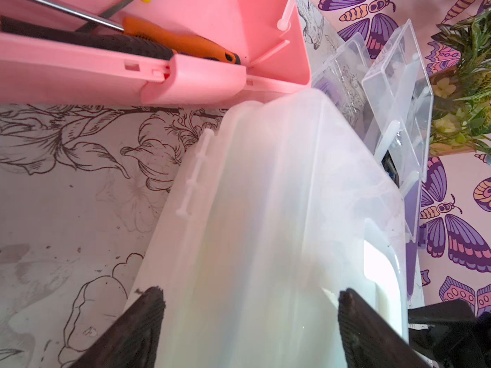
- left or right of the gripper, the pink rectangular plastic toolbox at column 223, row 3?
- Left
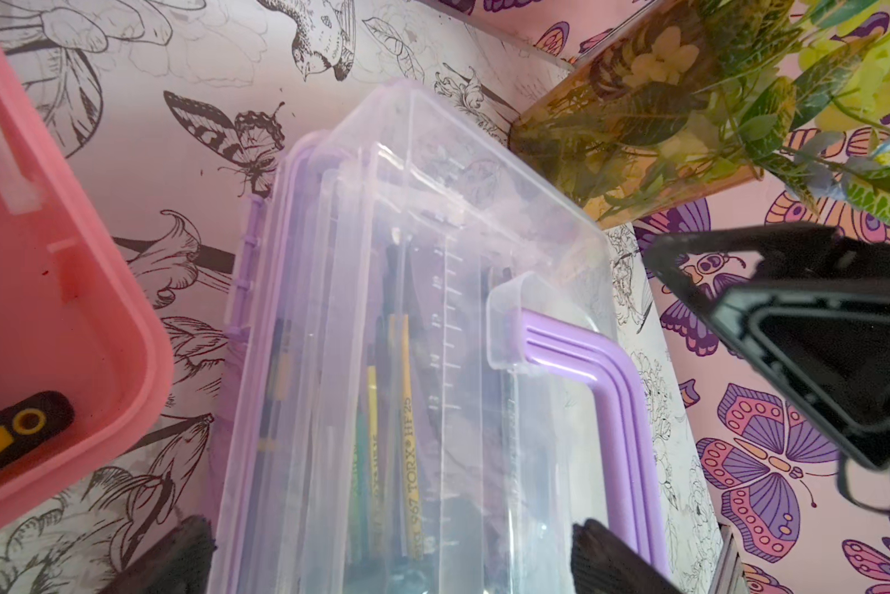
- left or right of the gripper, the purple handle at column 573, row 351?
- Right
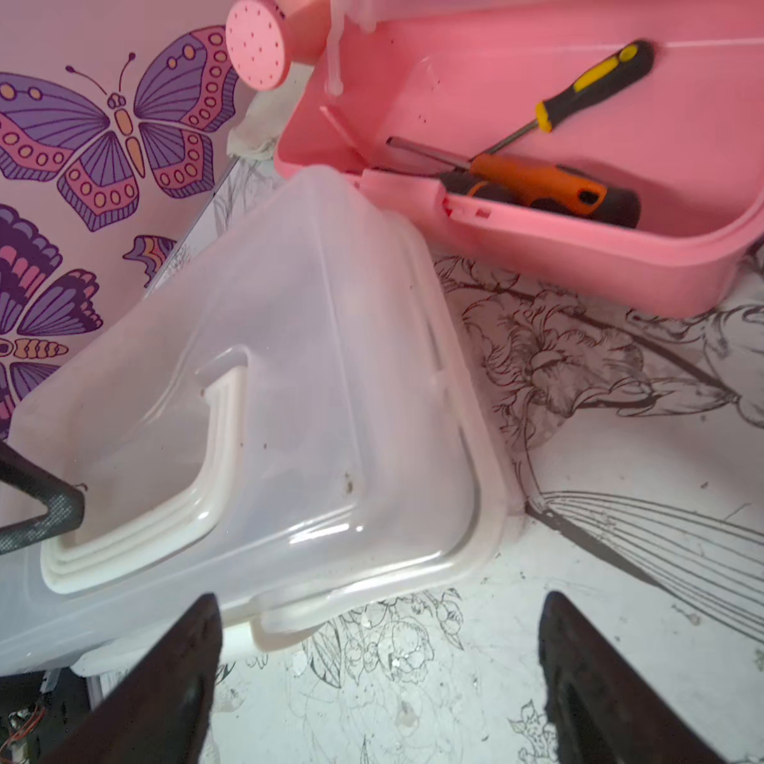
- left or right of the gripper, the lid at column 268, row 428?
- Left
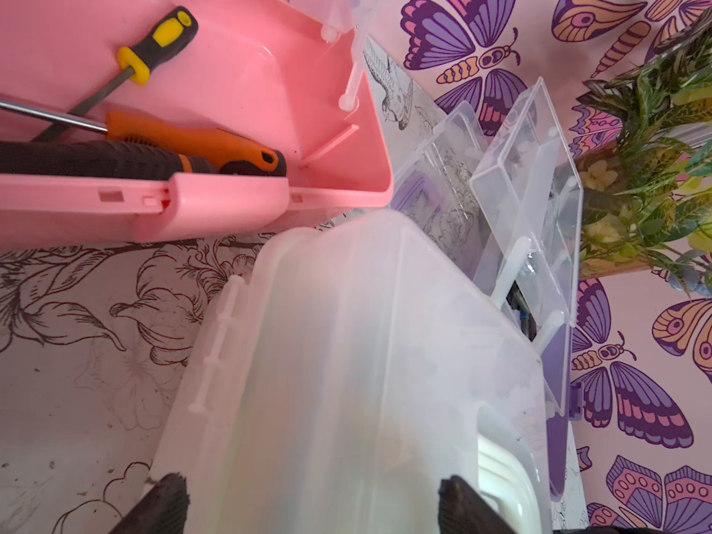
- left or right of the gripper, the black-and-yellow handle at column 175, row 30?
- Left
